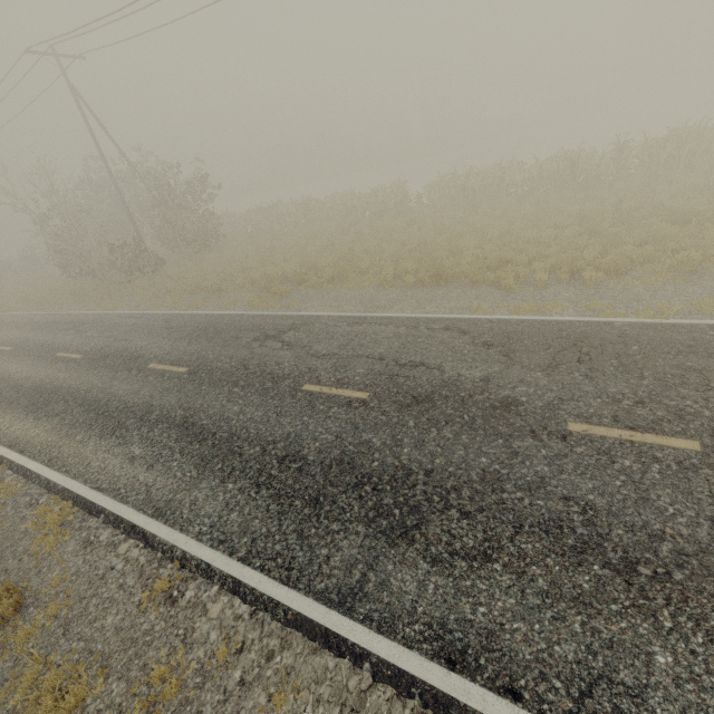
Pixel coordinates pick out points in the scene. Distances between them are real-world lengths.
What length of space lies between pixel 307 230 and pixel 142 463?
63.5ft

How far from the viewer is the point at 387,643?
150 inches

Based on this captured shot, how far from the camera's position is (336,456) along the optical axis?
19.8ft

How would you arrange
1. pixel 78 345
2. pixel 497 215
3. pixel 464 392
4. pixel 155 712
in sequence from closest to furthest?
pixel 155 712 < pixel 464 392 < pixel 78 345 < pixel 497 215

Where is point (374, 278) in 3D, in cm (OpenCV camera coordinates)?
(66, -300, 1360)

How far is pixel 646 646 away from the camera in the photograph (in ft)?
10.8

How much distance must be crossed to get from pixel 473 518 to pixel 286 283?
42.2 ft

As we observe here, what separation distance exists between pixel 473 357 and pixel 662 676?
205 inches

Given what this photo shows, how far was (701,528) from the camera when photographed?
3.93m

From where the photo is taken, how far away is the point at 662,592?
11.7 feet

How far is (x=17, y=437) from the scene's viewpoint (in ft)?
30.1

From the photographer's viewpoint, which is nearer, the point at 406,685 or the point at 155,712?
the point at 406,685

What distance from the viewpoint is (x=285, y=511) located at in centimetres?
541

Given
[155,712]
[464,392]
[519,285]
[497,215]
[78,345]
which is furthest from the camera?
[497,215]

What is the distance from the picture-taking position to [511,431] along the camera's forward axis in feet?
18.5

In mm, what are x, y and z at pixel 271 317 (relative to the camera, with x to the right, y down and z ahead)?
(-2895, -1343, 12109)

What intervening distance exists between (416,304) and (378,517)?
720 centimetres

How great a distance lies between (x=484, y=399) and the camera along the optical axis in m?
6.34

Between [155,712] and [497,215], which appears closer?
[155,712]

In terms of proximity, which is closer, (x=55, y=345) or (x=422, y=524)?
(x=422, y=524)

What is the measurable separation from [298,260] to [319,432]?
40.1 feet

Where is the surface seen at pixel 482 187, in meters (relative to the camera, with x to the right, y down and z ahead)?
(6.54, -8.81, 18.61)

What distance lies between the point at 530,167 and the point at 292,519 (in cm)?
1985
